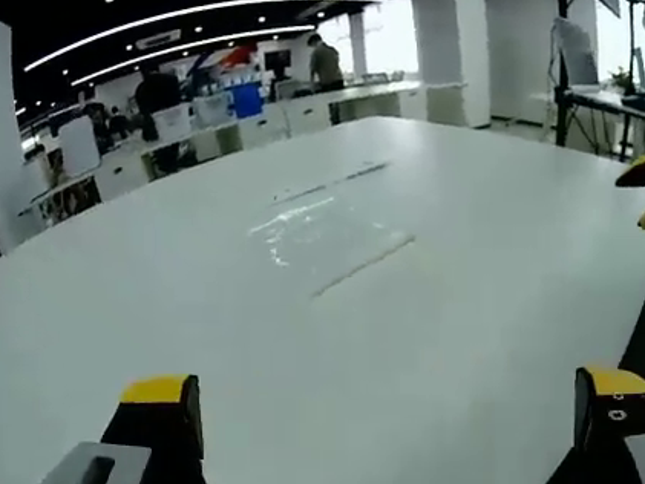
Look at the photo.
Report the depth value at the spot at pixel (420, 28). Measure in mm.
3819 mm.
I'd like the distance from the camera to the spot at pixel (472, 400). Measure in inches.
8 in.
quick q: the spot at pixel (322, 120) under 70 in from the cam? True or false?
False.
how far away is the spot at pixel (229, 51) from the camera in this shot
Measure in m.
5.20 m.
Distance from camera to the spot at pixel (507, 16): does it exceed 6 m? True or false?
False.
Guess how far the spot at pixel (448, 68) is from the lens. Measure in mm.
3718 mm.
